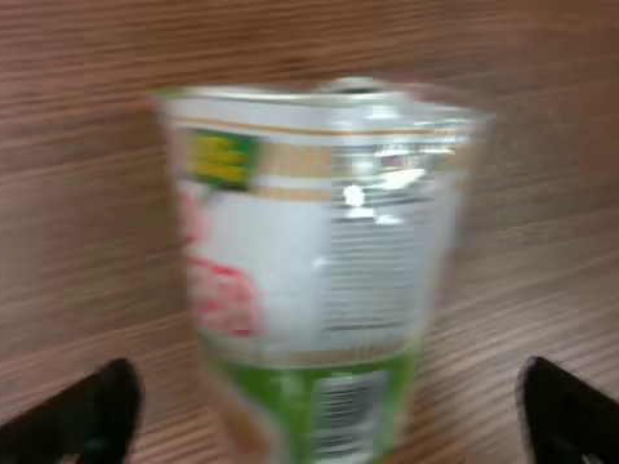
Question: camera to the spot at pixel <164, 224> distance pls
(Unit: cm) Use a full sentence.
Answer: The spot at pixel <164, 224> appears at a camera distance of 16.4 centimetres.

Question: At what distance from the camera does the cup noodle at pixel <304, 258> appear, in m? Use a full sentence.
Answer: Along the camera's viewing axis, the cup noodle at pixel <304, 258> is 0.093 metres out.

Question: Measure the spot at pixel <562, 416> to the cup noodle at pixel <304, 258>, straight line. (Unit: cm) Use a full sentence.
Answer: Taking depth into account, the spot at pixel <562, 416> and the cup noodle at pixel <304, 258> are 5.9 centimetres apart.

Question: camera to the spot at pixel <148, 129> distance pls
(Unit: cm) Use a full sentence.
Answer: Measured from the camera, the spot at pixel <148, 129> is 15.8 centimetres away.

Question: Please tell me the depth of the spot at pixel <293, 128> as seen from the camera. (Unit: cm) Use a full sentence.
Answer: Measured from the camera, the spot at pixel <293, 128> is 8.2 centimetres away.

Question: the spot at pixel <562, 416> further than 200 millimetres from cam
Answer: Nope

